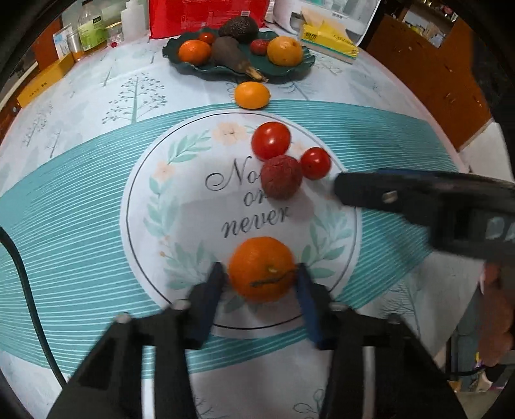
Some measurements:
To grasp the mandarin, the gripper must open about 0.039 m.
